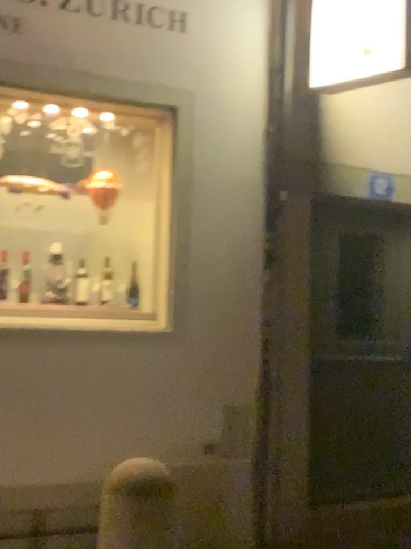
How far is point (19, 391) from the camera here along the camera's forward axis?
4710 mm

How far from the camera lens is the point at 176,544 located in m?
4.95

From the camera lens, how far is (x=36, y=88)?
4.80 meters

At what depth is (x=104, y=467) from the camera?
16.1ft

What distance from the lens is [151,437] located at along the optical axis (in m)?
5.00
